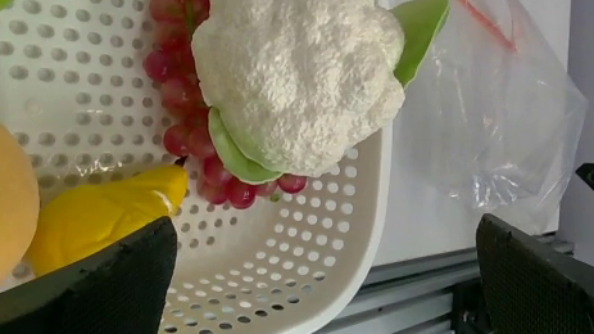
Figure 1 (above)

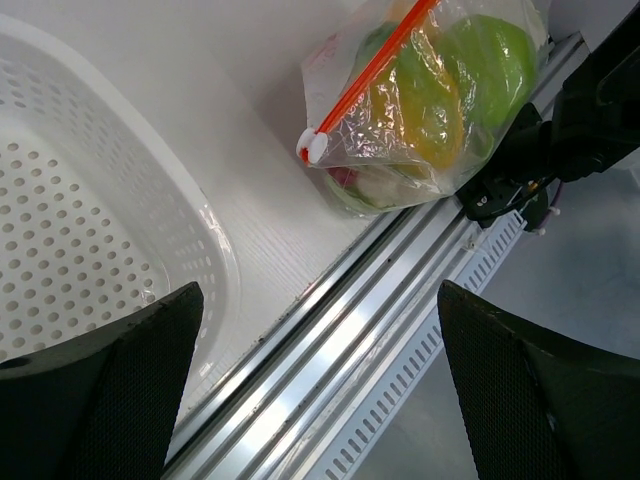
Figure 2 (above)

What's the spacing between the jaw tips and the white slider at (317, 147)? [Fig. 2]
I'd put it at 8.7 cm.
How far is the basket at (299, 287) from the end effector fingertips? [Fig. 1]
15.9 cm, roughly.
